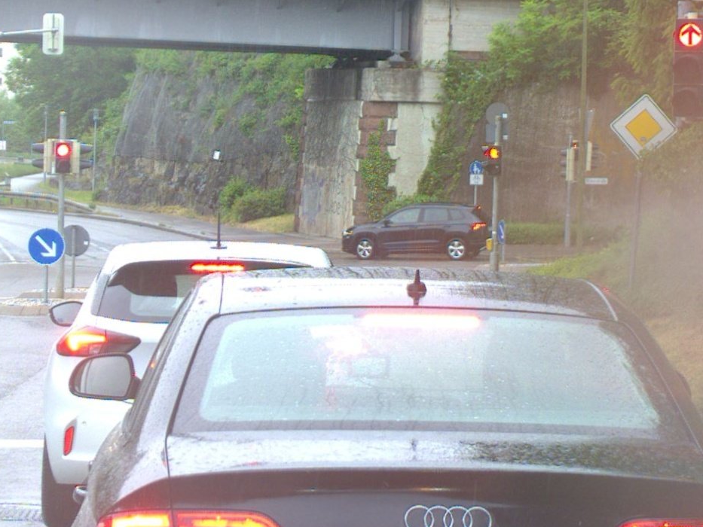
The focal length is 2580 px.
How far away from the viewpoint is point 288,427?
564cm

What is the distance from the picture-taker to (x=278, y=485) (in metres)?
5.60

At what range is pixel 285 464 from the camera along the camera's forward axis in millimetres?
5596

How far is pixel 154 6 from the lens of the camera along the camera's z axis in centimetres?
7981
